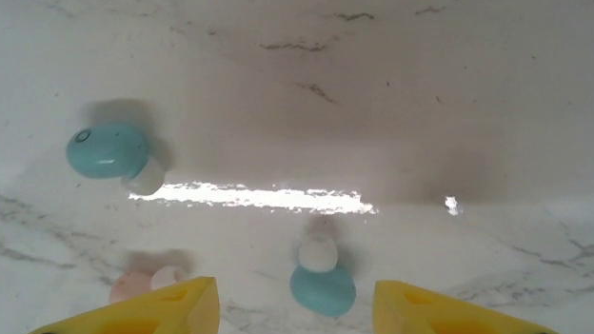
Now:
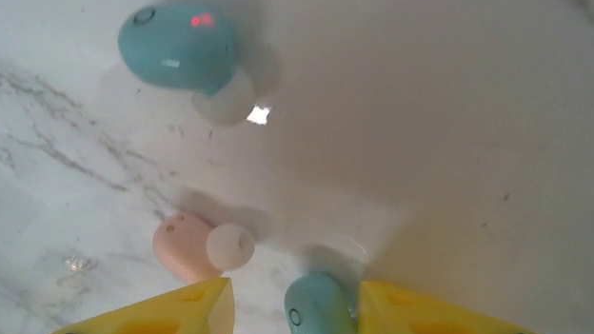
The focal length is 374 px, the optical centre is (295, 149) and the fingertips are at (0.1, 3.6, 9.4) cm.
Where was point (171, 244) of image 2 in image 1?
[125, 294]
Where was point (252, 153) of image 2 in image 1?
[171, 210]
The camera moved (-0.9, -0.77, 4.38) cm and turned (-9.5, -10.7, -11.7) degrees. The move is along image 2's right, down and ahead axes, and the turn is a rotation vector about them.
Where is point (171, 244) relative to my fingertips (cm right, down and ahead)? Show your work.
Same point in image 1: (125, 294)
Lens distortion: small
Corrected for the turn = (125, 294) rotated by (9.5, 10.7, 11.7) degrees = (191, 193)
Parallax in y = 193 - 244 = -51 px
Pixels from centre = 193 - 149 = 44 px
Depth = (focal length · move down - pixels from centre · move ahead) / parallax = (374 · (-0.77) - 44 · 4.38) / (-51) = (-287.98 - 192.72) / (-51) = -480.7 / (-51) = 9.4 cm
Right of the camera = (x - centre x) · depth / focal length = (171 - 295) · 9.4 / 374 = -3.1 cm
Down from the camera = (y - centre y) · depth / focal length = (244 - 149) · 9.4 / 374 = 2.4 cm
From the fingertips = (right, down, depth) - fingertips = (-3.1, 2.4, 9.4) - (0.1, 3.6, 9.4) = (-3.2, -1.2, 0.0) cm
Between the fingers? maybe
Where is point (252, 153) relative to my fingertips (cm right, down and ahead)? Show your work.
Same point in image 1: (171, 210)
Lens distortion: small
Corrected for the turn = (171, 210) rotated by (9.5, 10.7, 11.7) degrees = (242, 128)
Parallax in y = 128 - 153 = -25 px
Pixels from centre = 128 - 149 = -21 px
Depth = (focal length · move down - pixels from centre · move ahead) / parallax = (374 · (-0.77) - (-21) · 4.38) / (-25) = (-287.98 - (-91.98)) / (-25) = -196 / (-25) = 7.8 cm
Right of the camera = (x - centre x) · depth / focal length = (252 - 295) · 7.8 / 374 = -0.9 cm
Down from the camera = (y - centre y) · depth / focal length = (153 - 149) · 7.8 / 374 = 0.1 cm
From the fingertips = (right, down, depth) - fingertips = (-0.9, 0.1, 7.8) - (0.1, 3.6, 9.4) = (-1.0, -3.5, -1.6) cm
Between the fingers? no
